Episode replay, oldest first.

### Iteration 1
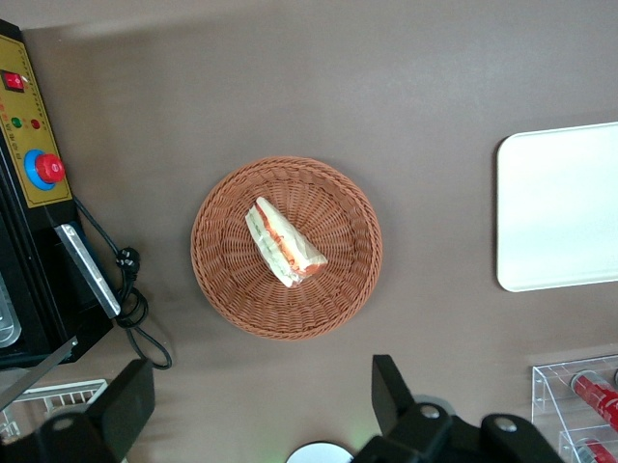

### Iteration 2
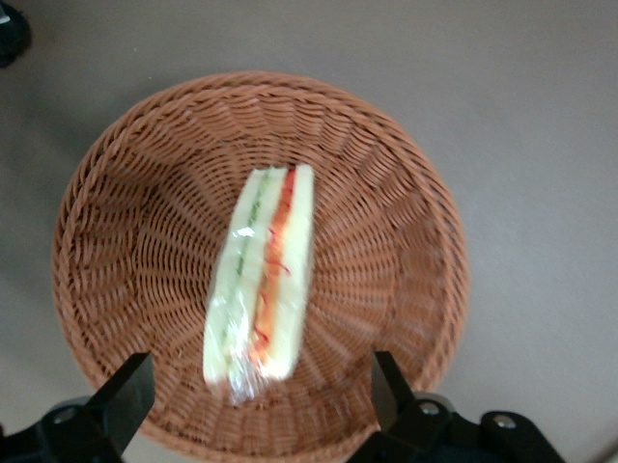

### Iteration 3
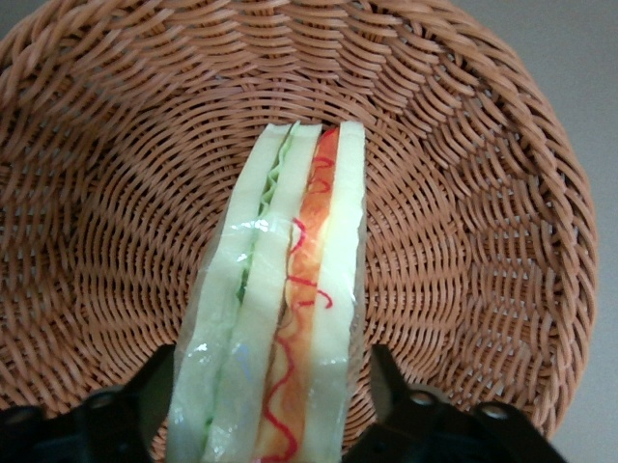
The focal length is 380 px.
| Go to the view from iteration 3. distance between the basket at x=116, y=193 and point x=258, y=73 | 9.6 cm |
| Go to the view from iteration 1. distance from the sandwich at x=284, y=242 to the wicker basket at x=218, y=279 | 14.5 cm |
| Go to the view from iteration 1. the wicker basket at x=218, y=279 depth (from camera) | 59.9 cm |
